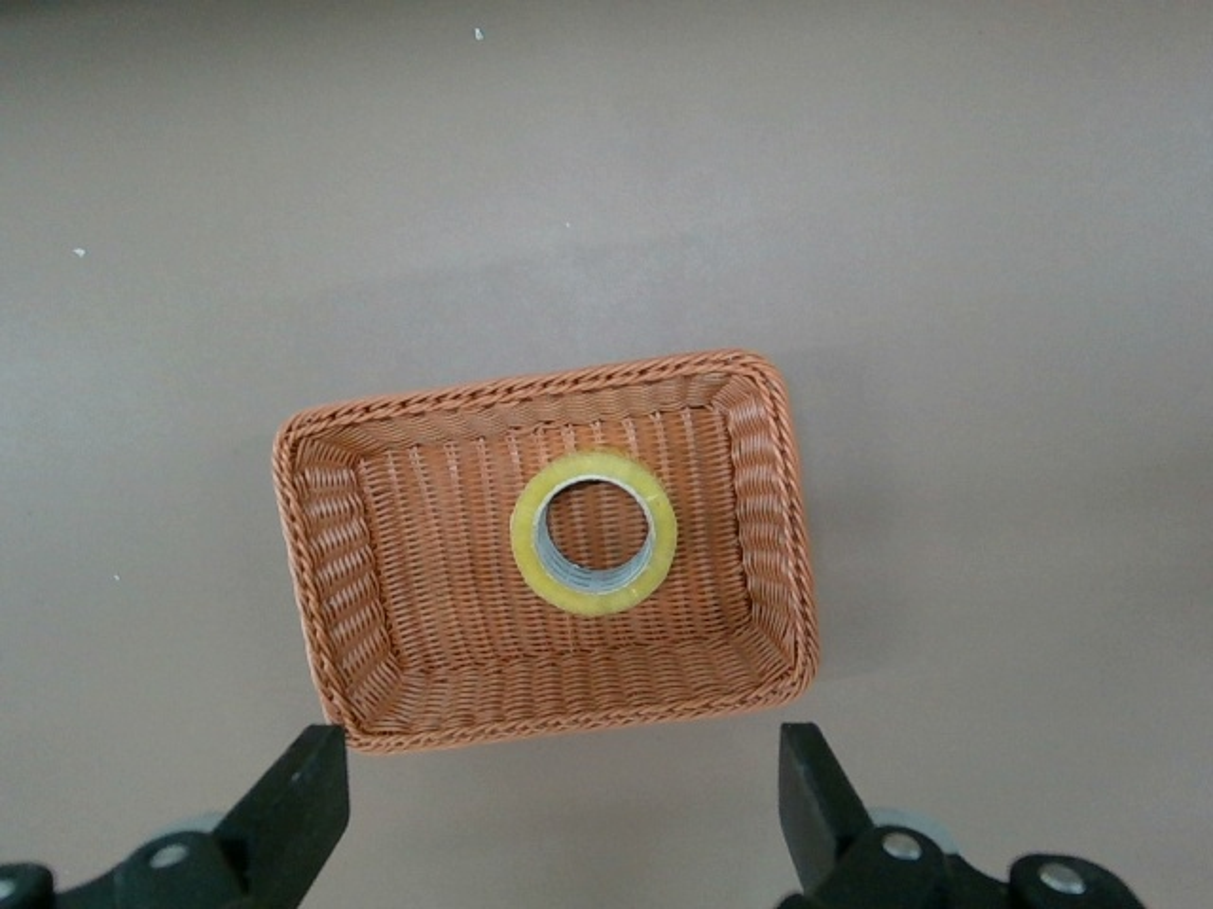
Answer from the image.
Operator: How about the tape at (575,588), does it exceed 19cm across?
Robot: nope
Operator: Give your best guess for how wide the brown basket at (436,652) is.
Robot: I'd put it at 24.3cm.
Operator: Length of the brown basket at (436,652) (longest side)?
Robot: Somewhere around 34.1cm.
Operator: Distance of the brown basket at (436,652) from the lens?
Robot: The camera is 55.8cm from the brown basket at (436,652).
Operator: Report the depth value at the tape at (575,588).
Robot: I'd estimate 50.9cm.
